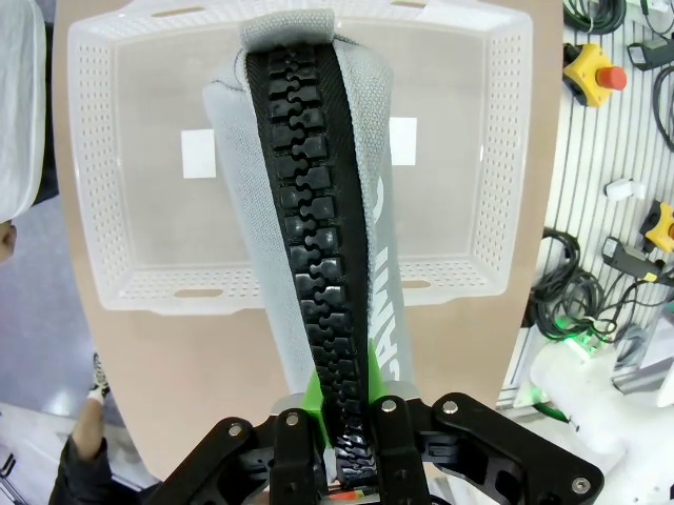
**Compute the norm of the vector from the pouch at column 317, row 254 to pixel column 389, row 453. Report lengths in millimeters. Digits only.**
54

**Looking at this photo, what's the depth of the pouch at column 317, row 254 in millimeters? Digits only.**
95

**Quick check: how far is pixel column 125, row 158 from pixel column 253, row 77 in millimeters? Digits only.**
343

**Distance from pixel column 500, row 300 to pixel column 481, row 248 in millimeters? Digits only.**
101

